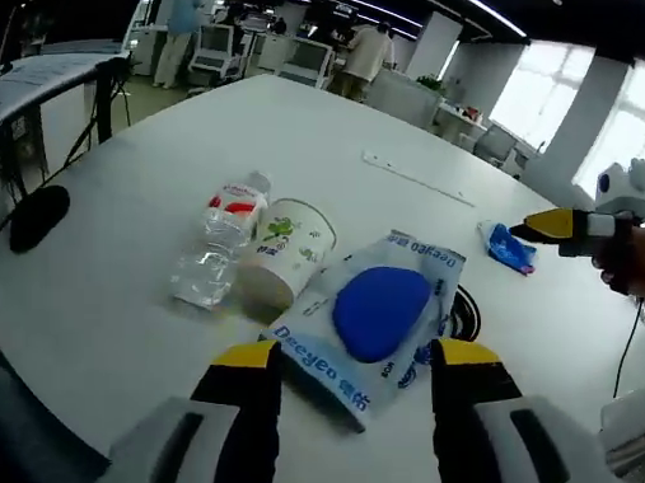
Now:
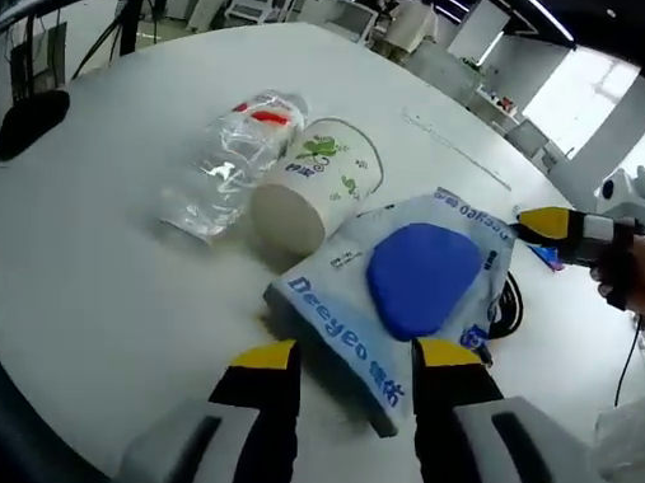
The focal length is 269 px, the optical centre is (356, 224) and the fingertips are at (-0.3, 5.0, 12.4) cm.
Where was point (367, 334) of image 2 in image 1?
[336, 361]
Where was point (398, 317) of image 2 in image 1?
[360, 345]
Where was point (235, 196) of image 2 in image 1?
[225, 272]
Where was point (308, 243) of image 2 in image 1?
[284, 301]
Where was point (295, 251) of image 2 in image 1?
[276, 307]
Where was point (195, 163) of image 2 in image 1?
[189, 251]
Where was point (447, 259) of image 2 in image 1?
[399, 293]
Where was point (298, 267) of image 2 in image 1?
[279, 319]
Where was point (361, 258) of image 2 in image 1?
[327, 304]
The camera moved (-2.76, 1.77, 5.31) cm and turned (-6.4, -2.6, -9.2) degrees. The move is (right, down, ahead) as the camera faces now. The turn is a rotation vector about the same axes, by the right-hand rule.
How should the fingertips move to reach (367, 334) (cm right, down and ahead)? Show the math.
Same point in image 1: (336, 361)
Lens distortion: too large to triangulate
Depth by eye ~ 14.2 cm
Right of the camera ~ 0.6 cm
Down from the camera ~ 6.2 cm
From the fingertips = (right, down, depth) - fingertips = (0.6, 6.2, 14.2) - (-0.3, 5.0, 12.4) = (0.9, 1.2, 1.8) cm
Is that point where the fingertips would close? no
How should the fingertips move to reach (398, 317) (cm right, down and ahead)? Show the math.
Same point in image 1: (360, 345)
Lens distortion: too large to triangulate
Depth by eye ~ 15.6 cm
Right of the camera ~ 2.6 cm
Down from the camera ~ 5.7 cm
From the fingertips = (right, down, depth) - fingertips = (2.6, 5.7, 15.6) - (-0.3, 5.0, 12.4) = (2.9, 0.7, 3.2) cm
Is that point where the fingertips would close? no
